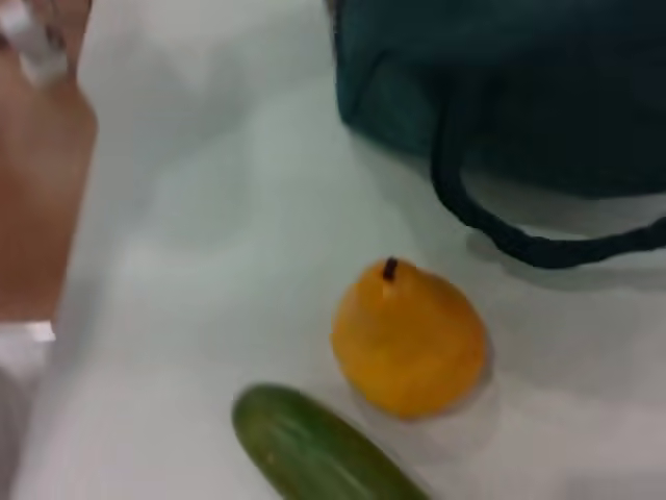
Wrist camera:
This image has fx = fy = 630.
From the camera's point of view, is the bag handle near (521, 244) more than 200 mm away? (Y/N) Y
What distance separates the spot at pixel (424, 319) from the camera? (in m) Roughly 0.295 m.
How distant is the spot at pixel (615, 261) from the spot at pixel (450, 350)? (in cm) Around 13.2 cm.
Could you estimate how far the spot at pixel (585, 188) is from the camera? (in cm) About 36.3 cm from the camera.
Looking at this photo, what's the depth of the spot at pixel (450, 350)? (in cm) I'd estimate 30.2 cm.
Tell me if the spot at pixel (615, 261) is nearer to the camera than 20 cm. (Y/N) N
